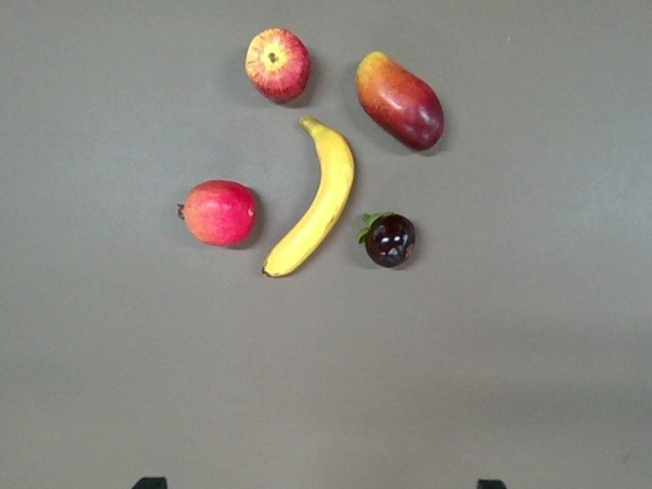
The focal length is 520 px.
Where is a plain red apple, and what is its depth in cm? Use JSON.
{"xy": [276, 59], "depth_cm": 55.1}
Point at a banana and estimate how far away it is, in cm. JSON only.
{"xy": [303, 239], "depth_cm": 59.9}
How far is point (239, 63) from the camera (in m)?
0.614
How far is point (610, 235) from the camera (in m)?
0.621
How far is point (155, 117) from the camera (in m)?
0.626
